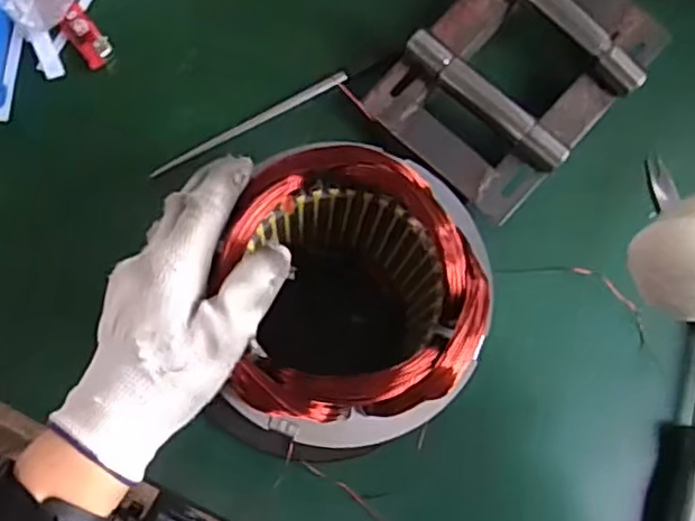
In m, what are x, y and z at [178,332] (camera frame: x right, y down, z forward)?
(-0.073, 0.031, 0.289)

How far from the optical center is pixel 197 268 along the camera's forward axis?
30.9 cm

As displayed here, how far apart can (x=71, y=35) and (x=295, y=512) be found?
394mm

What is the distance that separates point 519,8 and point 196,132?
266mm

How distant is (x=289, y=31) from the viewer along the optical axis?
57.7cm

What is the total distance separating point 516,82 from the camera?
1.795ft

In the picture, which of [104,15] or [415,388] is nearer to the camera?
[415,388]

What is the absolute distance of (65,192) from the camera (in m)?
0.529

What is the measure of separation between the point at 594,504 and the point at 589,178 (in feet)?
0.798

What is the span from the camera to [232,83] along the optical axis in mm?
564

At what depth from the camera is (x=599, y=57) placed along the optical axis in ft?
1.692

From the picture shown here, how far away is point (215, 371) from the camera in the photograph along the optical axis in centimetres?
29.4

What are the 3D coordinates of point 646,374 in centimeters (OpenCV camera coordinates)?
(21.5, 8.6, 51.2)

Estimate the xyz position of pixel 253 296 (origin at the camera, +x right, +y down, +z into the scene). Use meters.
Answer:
(-0.042, 0.017, 0.301)

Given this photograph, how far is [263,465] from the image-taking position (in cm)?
47.4

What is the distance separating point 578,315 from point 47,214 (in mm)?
410

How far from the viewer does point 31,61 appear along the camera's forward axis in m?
0.536

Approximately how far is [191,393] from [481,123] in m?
0.324

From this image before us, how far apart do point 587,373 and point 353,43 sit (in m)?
0.316
